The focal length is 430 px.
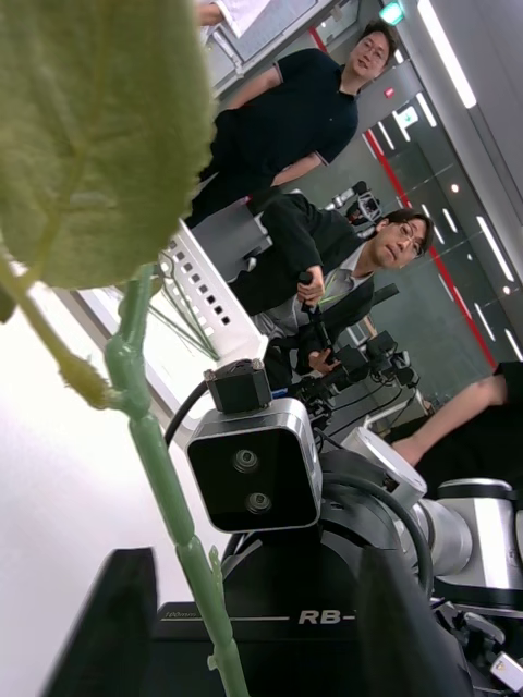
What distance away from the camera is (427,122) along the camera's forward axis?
15.744ft

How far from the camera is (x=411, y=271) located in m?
5.00

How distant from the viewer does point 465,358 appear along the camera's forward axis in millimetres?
4966

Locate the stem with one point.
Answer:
[163,491]

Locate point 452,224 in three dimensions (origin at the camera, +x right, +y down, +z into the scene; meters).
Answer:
(2.206, -1.419, 4.846)

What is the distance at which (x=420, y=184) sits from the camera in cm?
489.8

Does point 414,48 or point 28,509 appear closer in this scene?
point 28,509

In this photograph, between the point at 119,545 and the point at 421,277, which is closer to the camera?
the point at 119,545

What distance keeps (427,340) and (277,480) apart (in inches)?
207.80

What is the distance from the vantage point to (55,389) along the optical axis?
488 mm

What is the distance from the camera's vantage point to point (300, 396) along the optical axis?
1.15m

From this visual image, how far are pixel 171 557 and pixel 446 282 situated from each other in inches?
199.22

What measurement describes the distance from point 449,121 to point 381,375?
4.63m

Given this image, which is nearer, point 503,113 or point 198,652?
point 198,652

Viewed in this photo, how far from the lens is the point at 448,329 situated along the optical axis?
4970 mm

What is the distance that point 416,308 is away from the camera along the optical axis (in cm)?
502.7

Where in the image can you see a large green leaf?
(97,131)

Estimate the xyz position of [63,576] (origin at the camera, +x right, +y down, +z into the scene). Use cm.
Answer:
(-17.9, 20.9, 38.8)

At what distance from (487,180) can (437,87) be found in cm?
114.7
